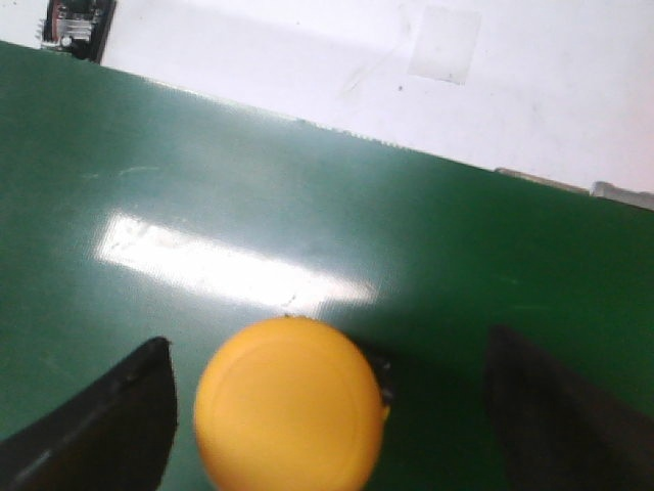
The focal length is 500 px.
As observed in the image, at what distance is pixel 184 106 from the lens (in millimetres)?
194

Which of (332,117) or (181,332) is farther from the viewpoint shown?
(332,117)

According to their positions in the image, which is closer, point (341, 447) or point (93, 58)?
point (341, 447)

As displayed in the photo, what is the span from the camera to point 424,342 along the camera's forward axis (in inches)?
6.70

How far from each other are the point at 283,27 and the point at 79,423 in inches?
9.66

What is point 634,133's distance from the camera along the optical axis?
248mm

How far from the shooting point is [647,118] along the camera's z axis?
9.82 inches

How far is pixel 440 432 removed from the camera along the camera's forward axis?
16.5cm

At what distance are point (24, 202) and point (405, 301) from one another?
0.147 meters

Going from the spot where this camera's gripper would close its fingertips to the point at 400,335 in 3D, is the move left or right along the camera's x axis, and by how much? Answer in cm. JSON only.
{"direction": "right", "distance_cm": 2.3}

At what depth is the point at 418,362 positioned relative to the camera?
0.555 ft

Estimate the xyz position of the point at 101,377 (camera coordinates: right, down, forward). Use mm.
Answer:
(-41, 27, 94)

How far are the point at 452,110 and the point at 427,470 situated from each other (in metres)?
0.172

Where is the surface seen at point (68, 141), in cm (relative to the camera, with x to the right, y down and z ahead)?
(-9.8, -3.5, 19.6)

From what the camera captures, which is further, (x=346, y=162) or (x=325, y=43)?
(x=325, y=43)

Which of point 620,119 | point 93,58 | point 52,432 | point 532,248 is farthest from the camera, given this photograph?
point 93,58

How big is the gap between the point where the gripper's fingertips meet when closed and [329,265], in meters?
0.065

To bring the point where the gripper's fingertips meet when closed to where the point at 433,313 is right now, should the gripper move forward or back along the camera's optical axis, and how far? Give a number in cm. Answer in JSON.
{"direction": "forward", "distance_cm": 5.5}

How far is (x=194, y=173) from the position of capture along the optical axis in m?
0.188

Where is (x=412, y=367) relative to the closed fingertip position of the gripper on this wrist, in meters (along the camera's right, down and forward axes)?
(0.027, 0.013, 0.053)

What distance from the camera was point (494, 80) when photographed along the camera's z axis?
26.1cm

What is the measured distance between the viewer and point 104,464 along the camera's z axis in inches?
3.24

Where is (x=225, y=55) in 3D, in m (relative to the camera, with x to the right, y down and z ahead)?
(-0.054, -0.097, 0.277)

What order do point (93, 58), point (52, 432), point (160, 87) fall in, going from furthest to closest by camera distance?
point (93, 58) → point (160, 87) → point (52, 432)

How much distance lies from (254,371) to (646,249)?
140mm

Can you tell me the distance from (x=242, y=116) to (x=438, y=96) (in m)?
0.117
